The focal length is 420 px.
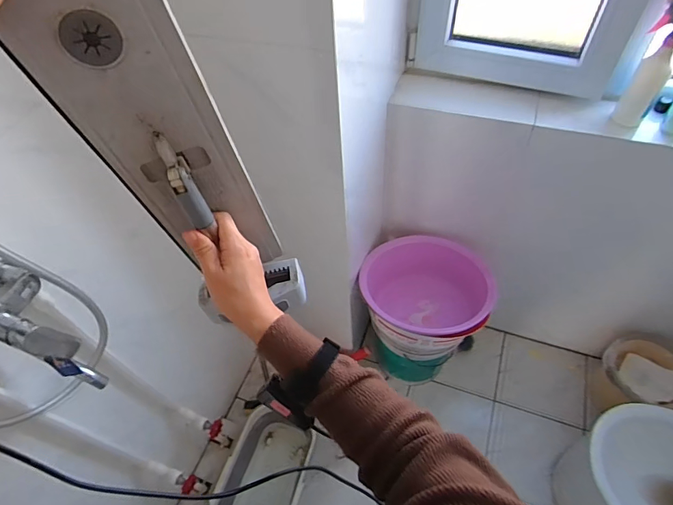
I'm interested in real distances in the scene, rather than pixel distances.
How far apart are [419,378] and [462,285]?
1.502 ft

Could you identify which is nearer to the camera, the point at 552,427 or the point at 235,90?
the point at 235,90

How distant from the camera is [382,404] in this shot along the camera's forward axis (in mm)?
419

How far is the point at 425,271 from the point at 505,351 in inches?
22.78

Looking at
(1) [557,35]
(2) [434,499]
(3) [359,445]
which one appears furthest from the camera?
(1) [557,35]

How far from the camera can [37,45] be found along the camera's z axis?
0.30 meters

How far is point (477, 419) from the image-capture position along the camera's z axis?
156.4 cm

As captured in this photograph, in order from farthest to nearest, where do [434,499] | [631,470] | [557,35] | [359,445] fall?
1. [631,470]
2. [557,35]
3. [359,445]
4. [434,499]

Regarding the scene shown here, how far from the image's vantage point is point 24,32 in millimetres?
293

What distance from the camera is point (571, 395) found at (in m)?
1.52

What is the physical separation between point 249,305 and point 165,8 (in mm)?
276

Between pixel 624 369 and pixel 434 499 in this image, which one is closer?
pixel 434 499

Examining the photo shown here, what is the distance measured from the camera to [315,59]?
0.69 meters

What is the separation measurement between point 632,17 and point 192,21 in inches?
33.39

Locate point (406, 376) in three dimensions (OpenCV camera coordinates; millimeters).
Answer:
(261, 463, 1555)

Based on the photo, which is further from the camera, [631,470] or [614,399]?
[614,399]

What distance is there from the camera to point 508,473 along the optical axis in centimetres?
145.3

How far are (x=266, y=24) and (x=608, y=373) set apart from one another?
55.00 inches

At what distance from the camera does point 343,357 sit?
1.491 feet

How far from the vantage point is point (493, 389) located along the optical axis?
156.9 cm

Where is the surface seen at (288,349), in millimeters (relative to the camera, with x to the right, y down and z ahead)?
(-50, 102, 438)

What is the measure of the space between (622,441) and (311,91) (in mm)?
1244

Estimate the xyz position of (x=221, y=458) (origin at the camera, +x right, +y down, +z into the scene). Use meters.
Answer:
(-0.386, 0.691, 1.390)
